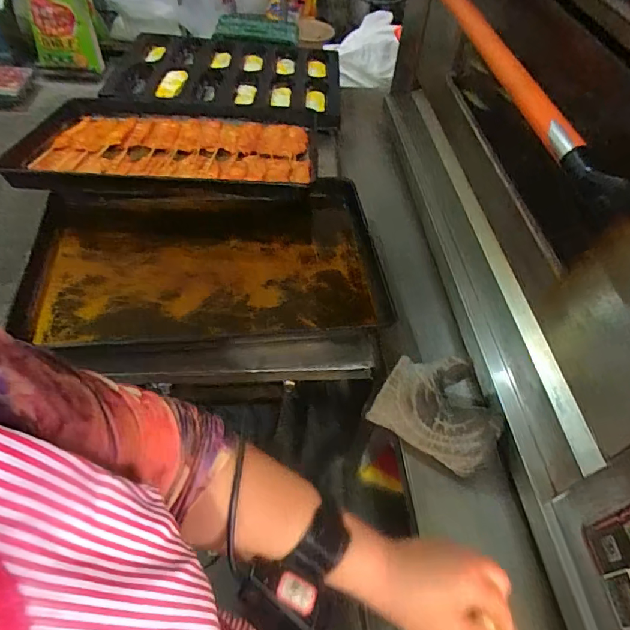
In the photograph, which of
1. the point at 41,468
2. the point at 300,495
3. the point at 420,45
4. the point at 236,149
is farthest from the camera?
the point at 420,45

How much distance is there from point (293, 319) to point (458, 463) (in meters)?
0.338

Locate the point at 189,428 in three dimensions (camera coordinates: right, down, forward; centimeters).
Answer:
(-9.6, 8.6, 35.2)

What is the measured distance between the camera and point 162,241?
936mm

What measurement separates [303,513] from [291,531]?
0.65 inches

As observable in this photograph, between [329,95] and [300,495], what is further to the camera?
[329,95]

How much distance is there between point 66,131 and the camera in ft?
3.365

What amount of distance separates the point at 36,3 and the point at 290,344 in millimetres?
2347

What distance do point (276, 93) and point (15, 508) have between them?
1.274m

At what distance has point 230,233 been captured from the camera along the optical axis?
103.5 cm

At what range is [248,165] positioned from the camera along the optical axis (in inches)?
39.14

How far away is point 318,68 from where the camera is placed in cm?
139.6

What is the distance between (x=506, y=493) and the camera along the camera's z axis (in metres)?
0.660

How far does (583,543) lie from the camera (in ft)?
1.744

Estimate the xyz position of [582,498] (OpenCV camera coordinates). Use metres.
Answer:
(0.316, 0.217, 0.547)

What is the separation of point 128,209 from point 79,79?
197.9 cm

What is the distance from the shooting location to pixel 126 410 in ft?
1.012

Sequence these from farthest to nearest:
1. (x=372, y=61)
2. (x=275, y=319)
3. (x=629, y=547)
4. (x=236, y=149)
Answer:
(x=372, y=61) > (x=236, y=149) > (x=275, y=319) > (x=629, y=547)

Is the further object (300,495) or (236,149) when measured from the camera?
(236,149)

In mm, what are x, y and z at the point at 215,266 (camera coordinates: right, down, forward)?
(-188, -92, 869)

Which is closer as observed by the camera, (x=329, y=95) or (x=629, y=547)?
(x=629, y=547)

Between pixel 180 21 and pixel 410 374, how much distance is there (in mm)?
2386

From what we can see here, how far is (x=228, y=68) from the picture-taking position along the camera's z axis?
1.256 metres
